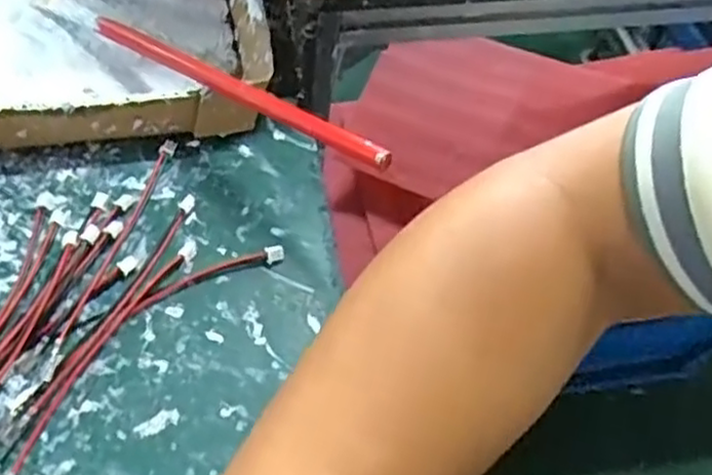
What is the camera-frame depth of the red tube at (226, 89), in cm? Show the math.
Opposite edges: (95, 22), (390, 163)
Actual span across the view: about 16.2 cm
Span in pixels = sqrt((390 - 95)^2 + (163 - 22)^2) = 327 px
Focal length: about 730 px
Depth = focal length * actual span / span in pixels = 730 * 16.2 / 327 = 36.2 cm
